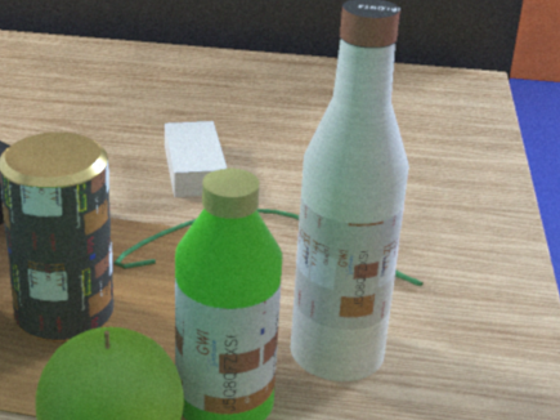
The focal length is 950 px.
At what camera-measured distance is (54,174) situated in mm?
550

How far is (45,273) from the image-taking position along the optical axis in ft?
1.894

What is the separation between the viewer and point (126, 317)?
2.086 feet

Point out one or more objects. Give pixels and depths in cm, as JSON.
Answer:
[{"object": "bottle", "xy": [227, 308], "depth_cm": 50.6}, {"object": "can", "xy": [58, 233], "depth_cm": 56.3}, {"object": "block", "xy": [192, 155], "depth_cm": 78.5}]

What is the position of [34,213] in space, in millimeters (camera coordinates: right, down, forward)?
(-145, 2, 555)

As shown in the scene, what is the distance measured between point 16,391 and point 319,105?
0.464m

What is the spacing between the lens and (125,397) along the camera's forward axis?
18.99 inches

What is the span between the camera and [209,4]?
3.475 feet

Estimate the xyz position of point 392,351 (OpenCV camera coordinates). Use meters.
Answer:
(0.071, 0.090, 0.626)

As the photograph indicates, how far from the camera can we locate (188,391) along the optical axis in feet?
1.793

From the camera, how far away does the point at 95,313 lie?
1.996ft

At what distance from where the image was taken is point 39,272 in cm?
57.7
